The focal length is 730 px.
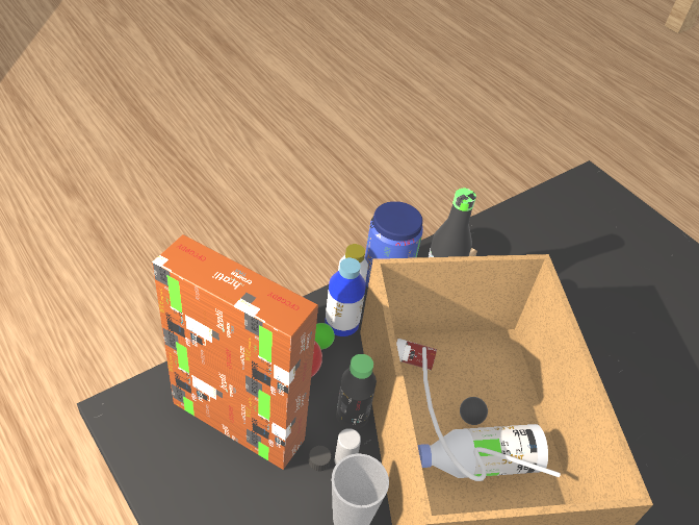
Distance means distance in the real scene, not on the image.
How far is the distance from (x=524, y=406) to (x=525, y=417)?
18mm

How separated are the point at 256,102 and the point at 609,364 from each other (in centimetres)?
191.4

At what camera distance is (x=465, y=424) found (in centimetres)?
104.7

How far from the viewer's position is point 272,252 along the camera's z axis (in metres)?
2.224

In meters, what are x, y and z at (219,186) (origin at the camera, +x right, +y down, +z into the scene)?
(-0.426, -0.249, 2.400)

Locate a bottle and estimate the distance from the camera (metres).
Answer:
[356,393], 0.960 metres

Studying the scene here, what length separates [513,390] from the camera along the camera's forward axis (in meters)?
1.095

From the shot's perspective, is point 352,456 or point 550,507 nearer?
point 550,507

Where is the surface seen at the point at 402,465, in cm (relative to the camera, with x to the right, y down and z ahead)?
(6.3, 24.2, 87.2)

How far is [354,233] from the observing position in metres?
2.313

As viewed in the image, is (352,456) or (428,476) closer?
(352,456)

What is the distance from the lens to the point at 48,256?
83.78 inches

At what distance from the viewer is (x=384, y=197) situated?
8.016ft

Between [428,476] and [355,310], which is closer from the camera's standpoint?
[428,476]

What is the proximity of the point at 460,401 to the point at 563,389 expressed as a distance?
15.1 cm

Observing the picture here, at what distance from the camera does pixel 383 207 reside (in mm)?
1132

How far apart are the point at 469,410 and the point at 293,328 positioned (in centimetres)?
36.9

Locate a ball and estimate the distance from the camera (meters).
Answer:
(324,335), 1.088 meters

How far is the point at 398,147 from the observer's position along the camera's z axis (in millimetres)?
2633

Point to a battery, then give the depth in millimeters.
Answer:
[415, 353], 1085 millimeters
